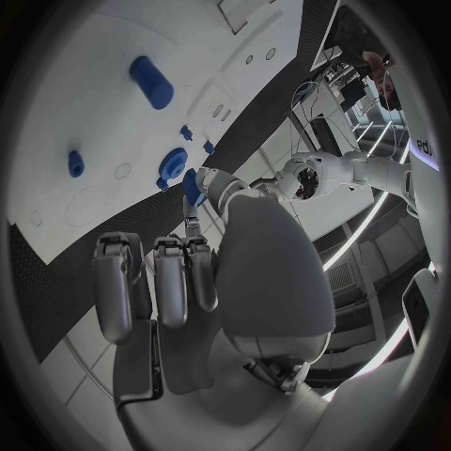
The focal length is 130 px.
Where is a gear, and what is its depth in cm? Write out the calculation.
Location: (172, 163)
Edges: (161, 177), (186, 151)
Size in the image = √((186 - 161)² + (177 - 151)²) = 36 px
Actual size ≈ 6.1 cm
Depth = focal length · actual size / size in the image = 130 · 6.1 / 36 = 22.0 cm
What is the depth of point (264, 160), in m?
1.365
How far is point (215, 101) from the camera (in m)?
0.166
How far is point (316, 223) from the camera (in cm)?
131.5
